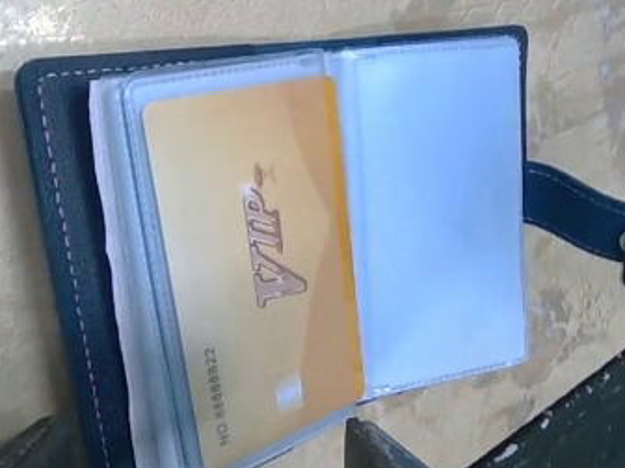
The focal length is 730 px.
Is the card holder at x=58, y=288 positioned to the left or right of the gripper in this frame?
left
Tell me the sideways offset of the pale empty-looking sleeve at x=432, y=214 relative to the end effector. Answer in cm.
right: 6.0cm
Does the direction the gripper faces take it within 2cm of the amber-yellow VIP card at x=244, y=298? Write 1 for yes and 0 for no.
1
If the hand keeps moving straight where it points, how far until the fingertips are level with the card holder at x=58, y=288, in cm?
2.1cm
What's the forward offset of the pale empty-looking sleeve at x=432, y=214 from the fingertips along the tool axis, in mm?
73mm
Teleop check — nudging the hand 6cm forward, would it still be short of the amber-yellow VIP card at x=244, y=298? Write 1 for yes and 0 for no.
0
